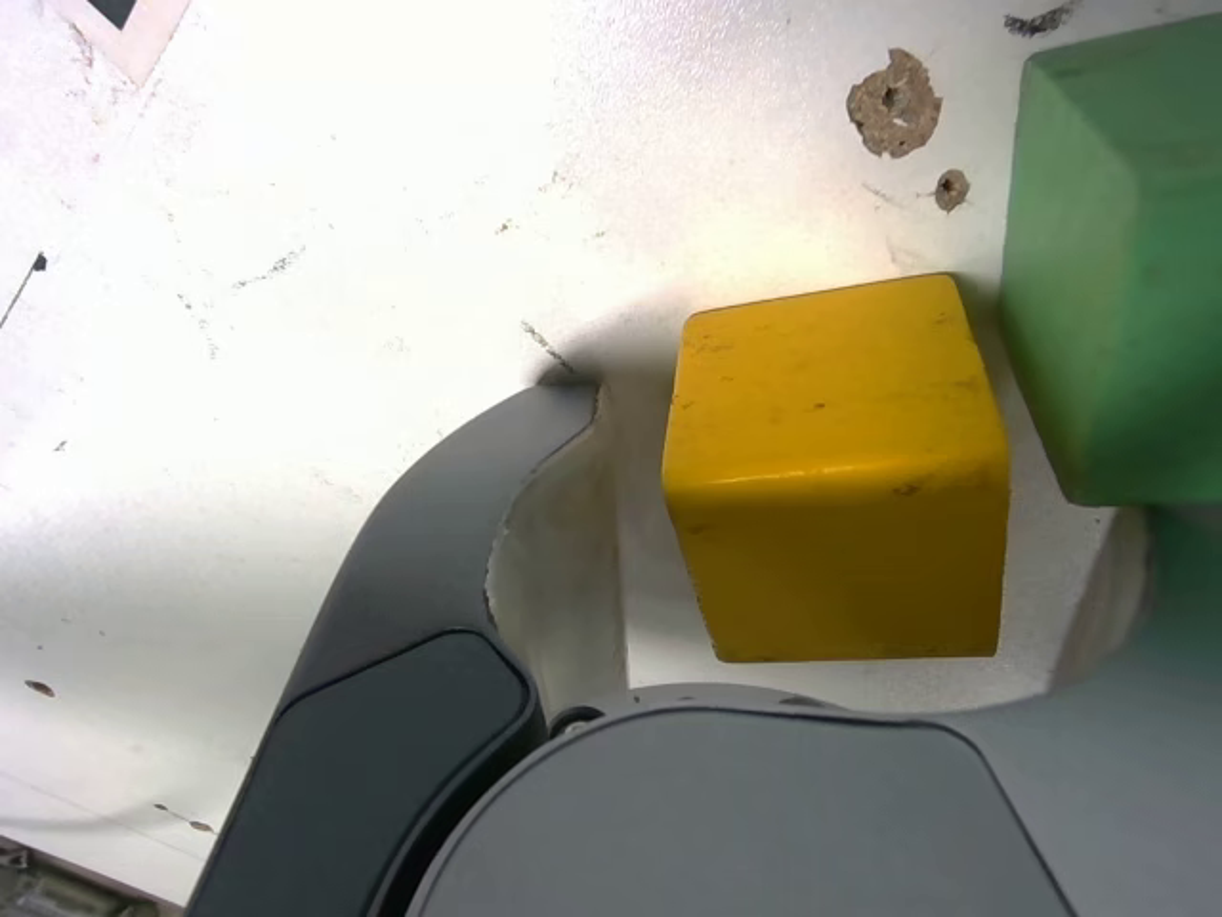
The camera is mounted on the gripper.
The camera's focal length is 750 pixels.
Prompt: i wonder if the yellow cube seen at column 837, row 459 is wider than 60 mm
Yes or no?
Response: no

